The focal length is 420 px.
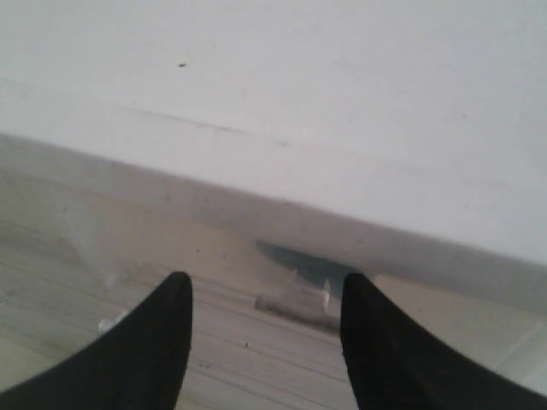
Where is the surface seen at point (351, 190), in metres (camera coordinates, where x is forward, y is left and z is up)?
(0.099, -0.019, -0.001)

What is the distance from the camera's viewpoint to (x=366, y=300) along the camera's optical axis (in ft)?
0.330

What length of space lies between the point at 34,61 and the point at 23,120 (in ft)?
0.127

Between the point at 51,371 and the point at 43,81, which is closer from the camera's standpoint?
the point at 51,371

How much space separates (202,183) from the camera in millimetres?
104

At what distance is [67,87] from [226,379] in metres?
0.228

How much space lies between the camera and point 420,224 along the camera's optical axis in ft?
0.302

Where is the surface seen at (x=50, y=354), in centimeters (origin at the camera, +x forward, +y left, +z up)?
(32.1, 16.7, -12.6)

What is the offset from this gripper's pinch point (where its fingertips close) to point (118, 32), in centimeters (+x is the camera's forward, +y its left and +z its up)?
(3.7, 5.6, 8.9)

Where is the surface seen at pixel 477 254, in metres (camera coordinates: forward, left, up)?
(0.089, -0.043, -0.014)

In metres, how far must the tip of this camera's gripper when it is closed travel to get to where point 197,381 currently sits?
0.211

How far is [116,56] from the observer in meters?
0.146

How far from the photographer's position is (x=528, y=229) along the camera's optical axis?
90 mm

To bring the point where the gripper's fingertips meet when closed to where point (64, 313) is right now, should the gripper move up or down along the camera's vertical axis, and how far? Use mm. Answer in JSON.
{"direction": "down", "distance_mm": 62}

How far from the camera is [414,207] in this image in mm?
95

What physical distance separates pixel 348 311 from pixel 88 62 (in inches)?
4.58

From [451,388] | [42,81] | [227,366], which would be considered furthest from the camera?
[227,366]

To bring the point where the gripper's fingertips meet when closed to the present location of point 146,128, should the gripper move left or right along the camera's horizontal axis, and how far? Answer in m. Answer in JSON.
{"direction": "left", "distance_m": 0.034}

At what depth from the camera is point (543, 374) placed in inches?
11.60

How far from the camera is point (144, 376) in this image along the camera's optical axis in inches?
3.02

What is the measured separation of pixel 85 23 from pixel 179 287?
0.116 meters

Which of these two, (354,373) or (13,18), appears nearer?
(354,373)

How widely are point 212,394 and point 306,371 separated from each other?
7.3 centimetres

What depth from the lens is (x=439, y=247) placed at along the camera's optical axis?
0.092 meters

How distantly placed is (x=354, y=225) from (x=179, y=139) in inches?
2.03

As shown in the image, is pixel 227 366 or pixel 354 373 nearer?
pixel 354 373

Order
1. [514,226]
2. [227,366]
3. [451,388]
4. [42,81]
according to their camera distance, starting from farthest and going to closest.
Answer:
1. [227,366]
2. [42,81]
3. [514,226]
4. [451,388]
